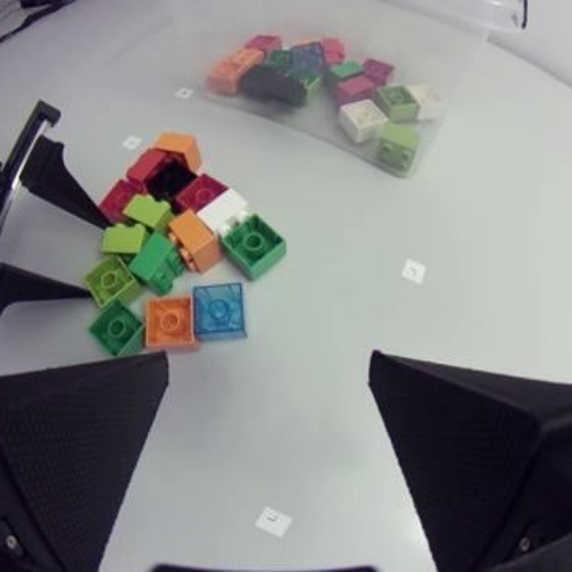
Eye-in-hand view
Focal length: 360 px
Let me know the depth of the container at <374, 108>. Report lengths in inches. 9.4 inches
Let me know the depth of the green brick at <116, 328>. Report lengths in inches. 9.0 inches
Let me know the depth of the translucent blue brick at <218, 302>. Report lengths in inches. 8.9 inches
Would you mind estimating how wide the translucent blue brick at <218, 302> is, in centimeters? 3.2 centimeters
